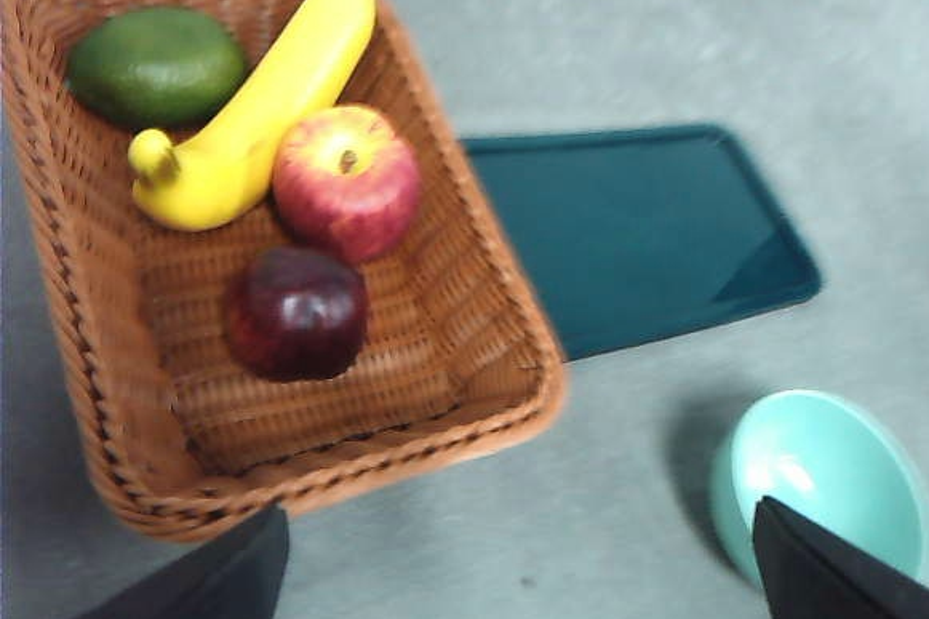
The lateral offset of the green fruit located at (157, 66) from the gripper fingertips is 17.5 cm left.
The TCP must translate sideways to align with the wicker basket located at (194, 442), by 14.5 cm left.
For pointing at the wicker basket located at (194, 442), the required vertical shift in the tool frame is down.
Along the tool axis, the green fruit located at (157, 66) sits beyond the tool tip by 26.5 cm.
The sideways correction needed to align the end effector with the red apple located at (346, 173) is 8.3 cm left.
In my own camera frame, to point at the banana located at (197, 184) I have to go up.
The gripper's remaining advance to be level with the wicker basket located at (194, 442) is 17.9 cm.
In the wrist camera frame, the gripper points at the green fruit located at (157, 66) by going up.
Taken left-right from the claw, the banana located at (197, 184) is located 14.1 cm left.
